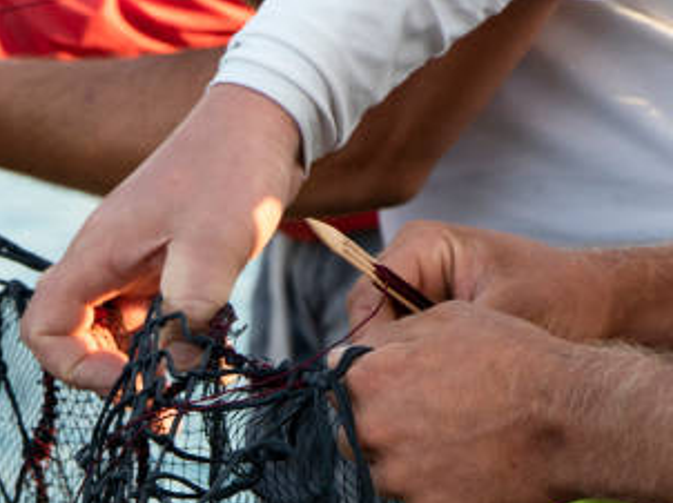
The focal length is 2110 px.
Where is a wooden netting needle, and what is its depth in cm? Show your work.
Location: (371, 268)
Opposite edges: (308, 219), (428, 308)
Size in pixels = sqrt((428 - 308)^2 + (308 - 219)^2) = 149 px
True size ≈ 6.1 cm
Depth = focal length * true size / size in pixels = 2110 * 6.1 / 149 = 86.4 cm
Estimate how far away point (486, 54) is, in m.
0.97
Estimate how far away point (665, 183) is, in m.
0.96
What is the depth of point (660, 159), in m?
0.96
